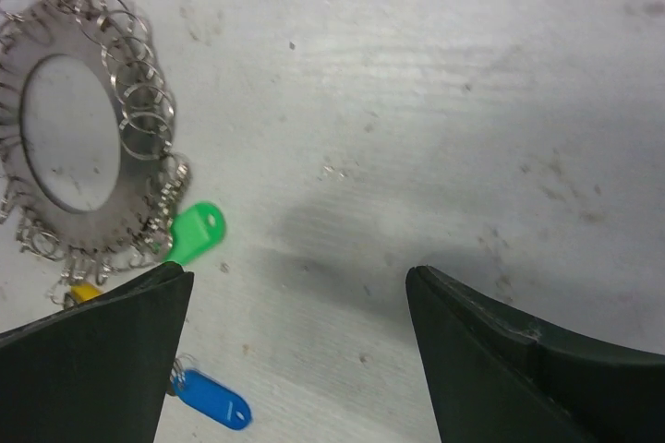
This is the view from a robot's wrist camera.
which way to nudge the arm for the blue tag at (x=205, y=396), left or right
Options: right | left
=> left
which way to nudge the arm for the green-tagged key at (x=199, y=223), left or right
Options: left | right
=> left
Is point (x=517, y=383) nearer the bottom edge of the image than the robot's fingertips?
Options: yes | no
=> yes
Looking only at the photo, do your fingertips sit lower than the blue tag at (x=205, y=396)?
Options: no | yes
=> no
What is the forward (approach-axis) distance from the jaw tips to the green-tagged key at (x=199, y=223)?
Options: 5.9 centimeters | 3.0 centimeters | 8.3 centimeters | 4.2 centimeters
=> 4.2 centimeters
